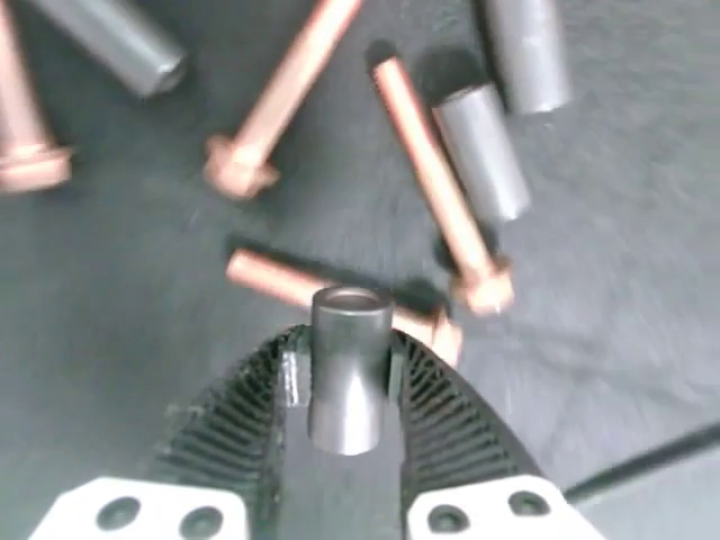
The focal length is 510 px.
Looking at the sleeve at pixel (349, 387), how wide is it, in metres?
approx. 0.02 metres

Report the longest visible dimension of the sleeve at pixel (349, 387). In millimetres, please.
approx. 40 millimetres

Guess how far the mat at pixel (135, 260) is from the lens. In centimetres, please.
approx. 18 centimetres

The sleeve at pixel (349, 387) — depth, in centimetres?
approx. 12 centimetres

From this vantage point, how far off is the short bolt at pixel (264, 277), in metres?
approx. 0.17 metres

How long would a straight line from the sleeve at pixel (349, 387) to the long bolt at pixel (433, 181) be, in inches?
approx. 3 inches

